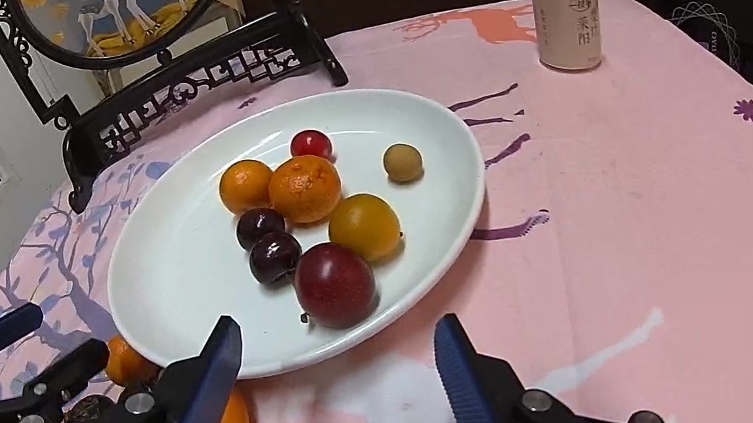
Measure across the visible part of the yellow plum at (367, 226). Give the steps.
True span ≈ 4.1 cm
Edges: (336, 207), (402, 248)
Apparent span = √((402 − 336)² + (248 − 207)²) = 78 px
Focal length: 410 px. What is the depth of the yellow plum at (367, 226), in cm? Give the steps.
Depth = focal length × true span ÷ apparent span = 410 × 4.1 ÷ 78 = 21.6 cm
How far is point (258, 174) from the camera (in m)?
0.262
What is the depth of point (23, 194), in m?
1.058
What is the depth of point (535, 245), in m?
0.194
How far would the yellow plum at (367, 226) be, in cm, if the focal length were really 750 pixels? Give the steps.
Depth = focal length × true span ÷ apparent span = 750 × 4.1 ÷ 78 = 39.4 cm
